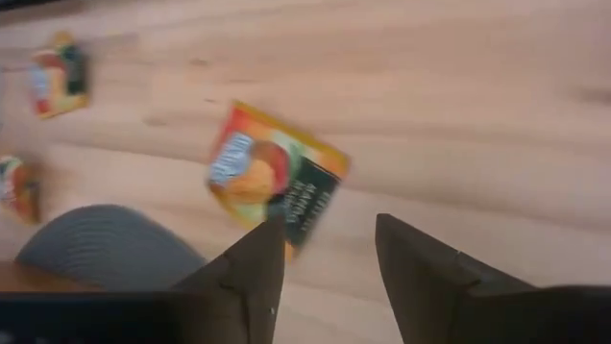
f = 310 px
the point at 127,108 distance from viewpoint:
9.3 in
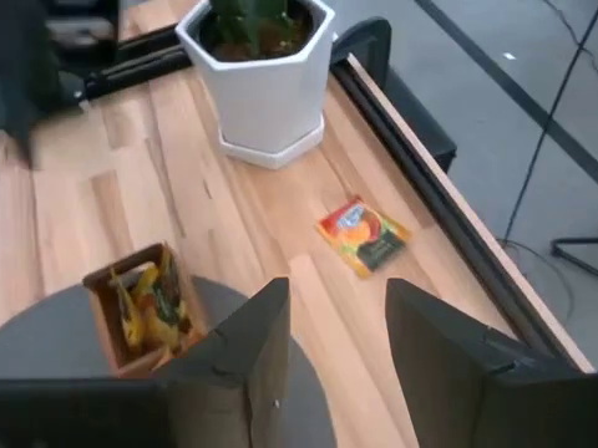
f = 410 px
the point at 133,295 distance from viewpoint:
13.8 in
